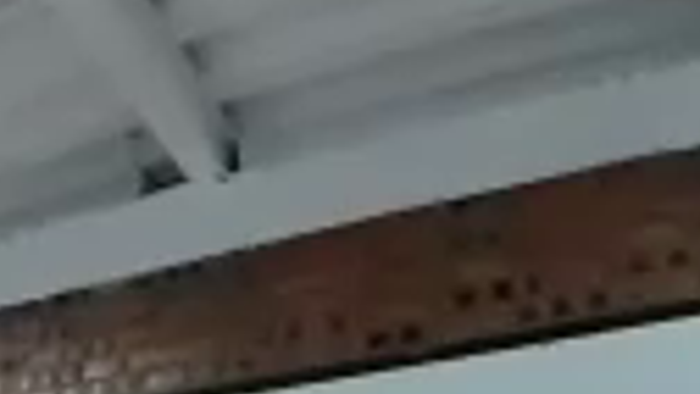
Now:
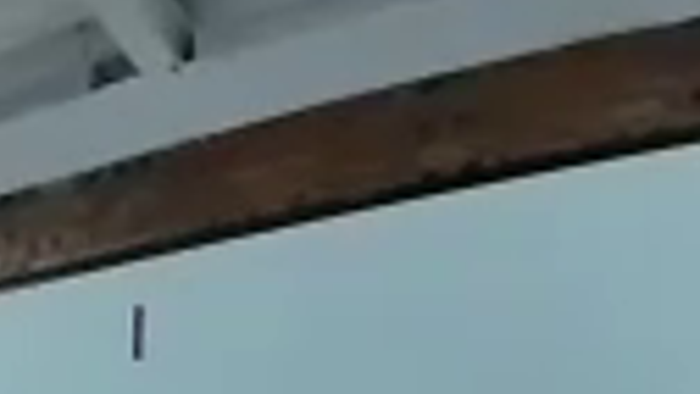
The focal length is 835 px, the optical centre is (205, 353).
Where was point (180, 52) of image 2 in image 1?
[226, 163]
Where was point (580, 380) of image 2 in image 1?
out of view
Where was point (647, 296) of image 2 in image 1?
out of view
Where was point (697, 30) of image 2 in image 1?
out of view
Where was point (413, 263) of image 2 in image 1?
out of view
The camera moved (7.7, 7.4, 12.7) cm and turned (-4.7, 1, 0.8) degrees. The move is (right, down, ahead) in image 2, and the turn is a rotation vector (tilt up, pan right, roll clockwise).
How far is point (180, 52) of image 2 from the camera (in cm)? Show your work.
In image 1: (226, 163)
Lens distortion: too large to triangulate
Depth ~ 216.4 cm
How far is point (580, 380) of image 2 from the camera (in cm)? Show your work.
In image 1: out of view, so can't triangulate
Depth ~ 66.1 cm
